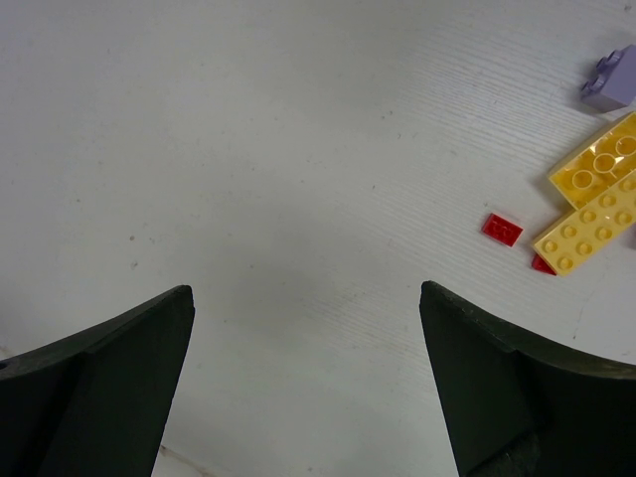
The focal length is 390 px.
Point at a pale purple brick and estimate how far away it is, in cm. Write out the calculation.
Pixel: (611, 79)
Edges: (608, 56), (608, 111)
Size in pixels = 111 − 56 = 55 px
True size ≈ 3.4 cm
Distance from the camera = focal length × true size / size in pixels = 390 × 3.4 / 55 = 24.1 cm
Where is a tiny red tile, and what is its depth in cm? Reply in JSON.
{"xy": [502, 230], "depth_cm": 29.3}
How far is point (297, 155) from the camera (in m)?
0.33
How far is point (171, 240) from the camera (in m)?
0.37
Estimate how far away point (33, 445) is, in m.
0.07
